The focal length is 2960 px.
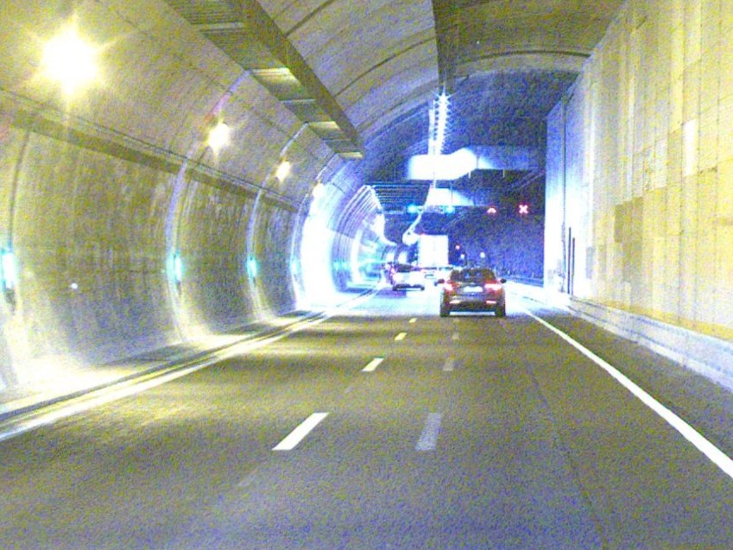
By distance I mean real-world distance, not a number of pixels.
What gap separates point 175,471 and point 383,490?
2.40 metres

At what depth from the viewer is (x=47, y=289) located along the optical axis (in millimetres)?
36112

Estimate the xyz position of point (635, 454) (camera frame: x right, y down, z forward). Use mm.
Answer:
(2054, 1367, 22609)

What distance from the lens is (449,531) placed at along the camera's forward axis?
1630 cm

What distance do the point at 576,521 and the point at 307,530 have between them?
1.57m

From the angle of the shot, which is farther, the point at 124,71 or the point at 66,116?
the point at 124,71

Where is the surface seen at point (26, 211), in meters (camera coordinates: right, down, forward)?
(-3.96, -0.73, 34.86)

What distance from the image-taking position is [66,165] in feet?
123

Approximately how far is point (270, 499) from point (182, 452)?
15.2 ft

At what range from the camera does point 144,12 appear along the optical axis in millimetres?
37280

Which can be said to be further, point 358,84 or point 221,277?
point 358,84

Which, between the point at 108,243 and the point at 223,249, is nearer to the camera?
the point at 108,243

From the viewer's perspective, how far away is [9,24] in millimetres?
30371

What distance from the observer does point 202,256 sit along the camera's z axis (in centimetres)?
5501

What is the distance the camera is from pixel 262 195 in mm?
67971

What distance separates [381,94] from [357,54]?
15.5 meters

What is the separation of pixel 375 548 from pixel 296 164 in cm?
5984

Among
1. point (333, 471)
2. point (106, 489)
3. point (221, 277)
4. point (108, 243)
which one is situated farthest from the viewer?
point (221, 277)

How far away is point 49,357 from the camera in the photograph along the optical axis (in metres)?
35.1

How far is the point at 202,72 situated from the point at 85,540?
3069 centimetres

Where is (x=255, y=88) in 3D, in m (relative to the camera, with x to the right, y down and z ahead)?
(-1.98, -3.34, 53.43)

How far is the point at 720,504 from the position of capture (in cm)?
1801

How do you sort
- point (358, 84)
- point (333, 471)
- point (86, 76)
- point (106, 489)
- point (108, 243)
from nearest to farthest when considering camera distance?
point (106, 489) → point (333, 471) → point (86, 76) → point (108, 243) → point (358, 84)
